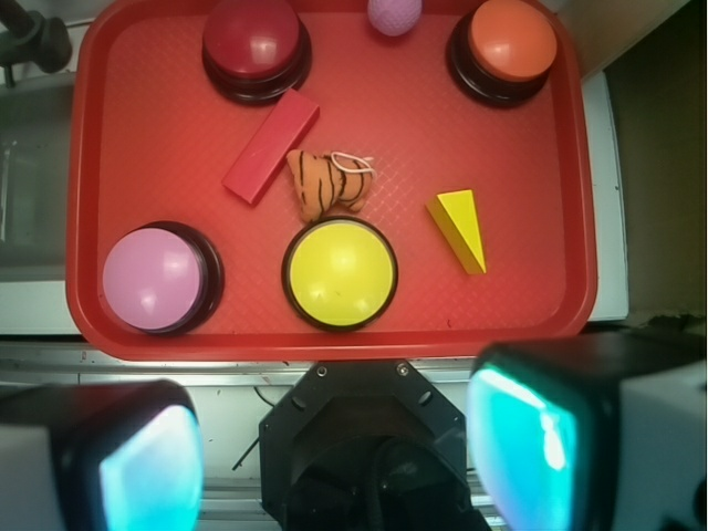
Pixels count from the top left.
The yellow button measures 8 cm across.
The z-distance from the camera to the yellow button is 25 cm.
